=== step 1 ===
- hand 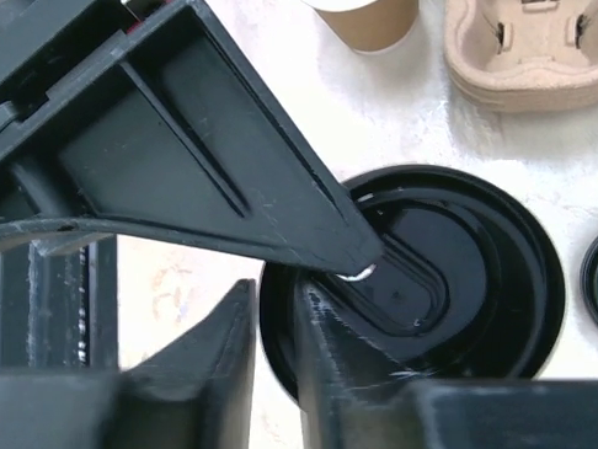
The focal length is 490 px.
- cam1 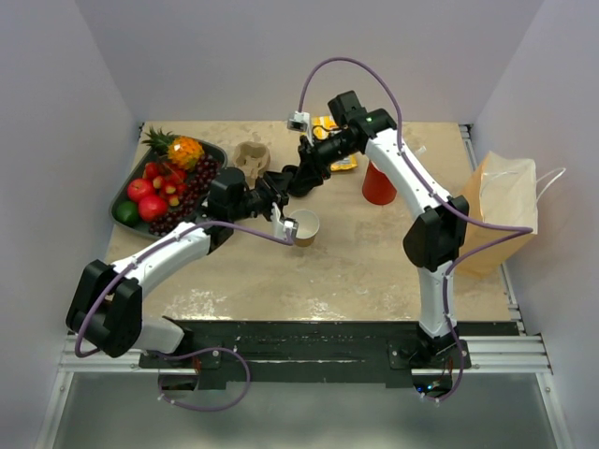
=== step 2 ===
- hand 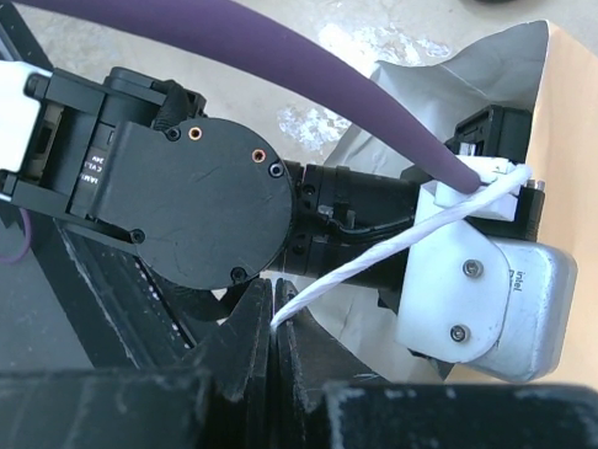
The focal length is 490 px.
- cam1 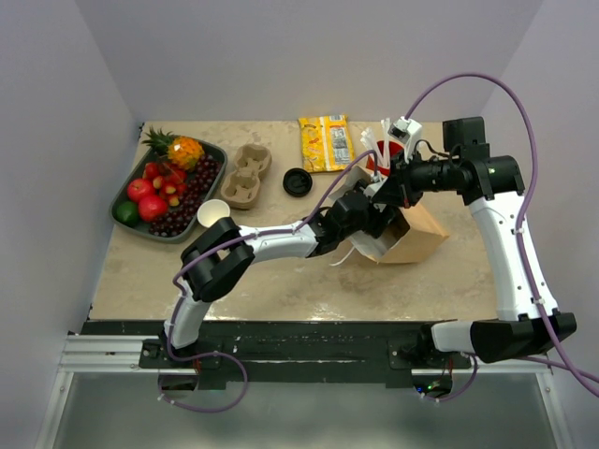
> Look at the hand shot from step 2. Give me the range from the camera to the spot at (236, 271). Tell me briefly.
Looks like 15.7 centimetres.
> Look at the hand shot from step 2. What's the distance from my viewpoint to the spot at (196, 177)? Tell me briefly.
I'd say 15.7 centimetres.
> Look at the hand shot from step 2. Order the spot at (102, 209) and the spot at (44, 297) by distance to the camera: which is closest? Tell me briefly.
Should be the spot at (102, 209).
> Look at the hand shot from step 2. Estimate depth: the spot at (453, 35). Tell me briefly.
44.1 centimetres from the camera.
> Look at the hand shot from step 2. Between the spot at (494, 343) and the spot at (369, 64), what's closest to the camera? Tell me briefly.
Looks like the spot at (494, 343).
